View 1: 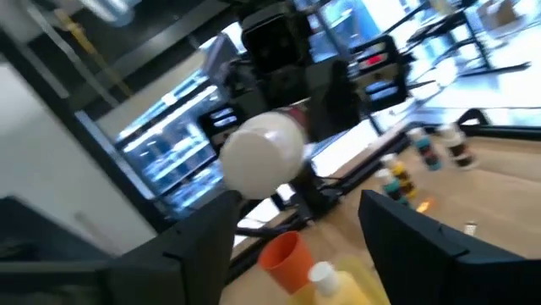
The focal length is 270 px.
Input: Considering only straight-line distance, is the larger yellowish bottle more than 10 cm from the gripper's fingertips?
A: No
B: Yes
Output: B: Yes
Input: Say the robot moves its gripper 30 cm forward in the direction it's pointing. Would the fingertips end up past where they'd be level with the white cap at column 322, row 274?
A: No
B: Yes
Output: B: Yes
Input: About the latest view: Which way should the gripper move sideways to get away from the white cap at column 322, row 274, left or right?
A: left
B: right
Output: A: left
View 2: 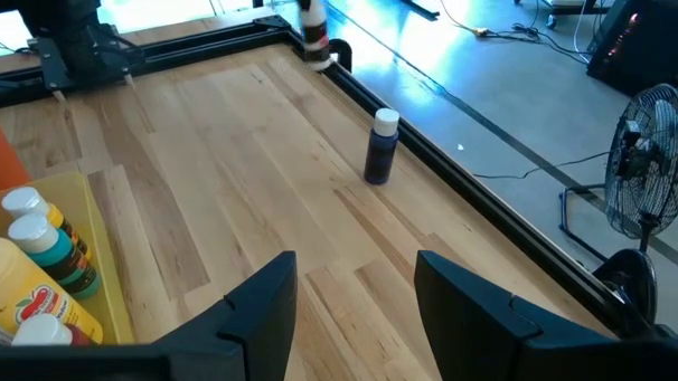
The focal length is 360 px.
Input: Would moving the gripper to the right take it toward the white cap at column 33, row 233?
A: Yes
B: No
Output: B: No
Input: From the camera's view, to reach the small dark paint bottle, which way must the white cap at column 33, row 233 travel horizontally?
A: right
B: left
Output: A: right
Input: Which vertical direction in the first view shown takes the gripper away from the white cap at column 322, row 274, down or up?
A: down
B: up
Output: B: up
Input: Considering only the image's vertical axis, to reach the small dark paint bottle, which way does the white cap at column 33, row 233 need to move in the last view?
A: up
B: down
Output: A: up
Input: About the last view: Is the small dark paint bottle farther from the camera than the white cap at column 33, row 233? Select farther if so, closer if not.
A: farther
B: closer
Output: A: farther
